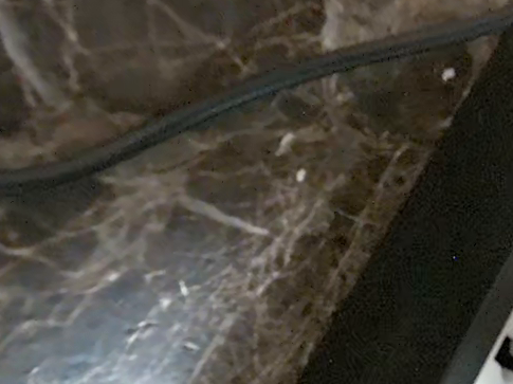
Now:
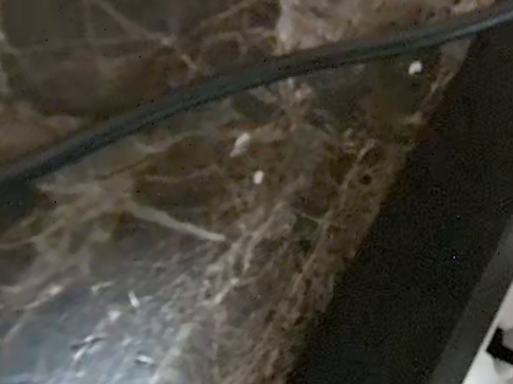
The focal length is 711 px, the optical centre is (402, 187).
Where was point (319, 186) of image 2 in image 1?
[357, 186]
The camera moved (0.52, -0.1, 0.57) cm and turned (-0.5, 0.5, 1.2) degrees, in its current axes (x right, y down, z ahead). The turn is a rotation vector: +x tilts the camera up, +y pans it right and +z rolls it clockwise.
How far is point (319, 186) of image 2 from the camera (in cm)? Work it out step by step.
Match in image 1: (357, 186)
Lens distortion: small
Corrected for the turn = (357, 186) rotated by (0.5, -0.5, -1.2) degrees = (351, 181)
Disparity in x = 351 - 319 = 32 px
Pixels from centre = 351 - 402 = -51 px
Depth = (focal length × move right - pixels from centre × move ahead) / disparity = (711 × 0.52 - (-51) × 0.57) / 32 = (369.72 - (-29.07)) / 32 = 398.79 / 32 = 12.5 cm
